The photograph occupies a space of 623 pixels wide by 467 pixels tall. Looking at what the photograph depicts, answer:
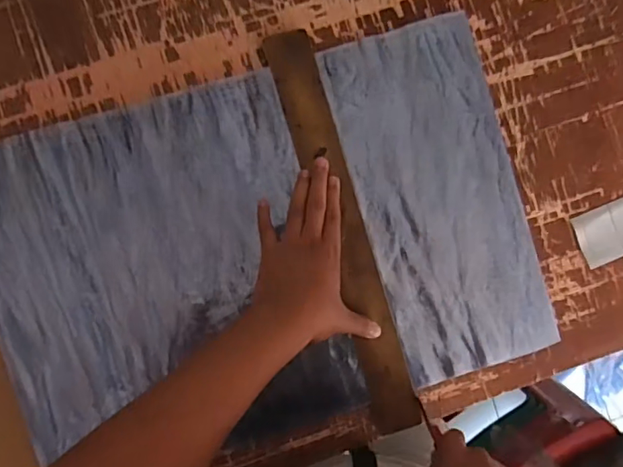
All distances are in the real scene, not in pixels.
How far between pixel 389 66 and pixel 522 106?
6.13 inches

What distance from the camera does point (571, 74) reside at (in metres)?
0.552

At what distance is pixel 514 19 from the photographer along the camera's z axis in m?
0.557

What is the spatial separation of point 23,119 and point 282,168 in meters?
0.274

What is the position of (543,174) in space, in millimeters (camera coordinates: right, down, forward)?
(258, -66, 554)

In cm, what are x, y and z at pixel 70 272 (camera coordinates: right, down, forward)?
(-24.6, 4.0, 54.3)

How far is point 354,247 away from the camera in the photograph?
0.547 meters

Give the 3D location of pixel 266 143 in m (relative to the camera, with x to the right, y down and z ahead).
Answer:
(-0.047, -0.095, 0.549)

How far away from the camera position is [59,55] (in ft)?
1.829

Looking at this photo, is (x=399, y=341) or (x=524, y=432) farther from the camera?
(x=524, y=432)

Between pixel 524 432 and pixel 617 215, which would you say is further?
pixel 524 432

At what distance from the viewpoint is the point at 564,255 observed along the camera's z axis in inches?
21.78

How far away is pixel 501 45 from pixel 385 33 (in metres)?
0.132

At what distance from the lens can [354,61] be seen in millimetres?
549

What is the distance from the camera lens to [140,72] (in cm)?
55.9

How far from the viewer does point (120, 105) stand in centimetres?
55.6

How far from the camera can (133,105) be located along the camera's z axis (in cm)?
55.4

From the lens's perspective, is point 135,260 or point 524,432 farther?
point 524,432

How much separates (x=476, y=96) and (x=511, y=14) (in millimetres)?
106

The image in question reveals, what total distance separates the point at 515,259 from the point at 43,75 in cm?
53.8

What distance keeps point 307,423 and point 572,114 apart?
1.471 ft
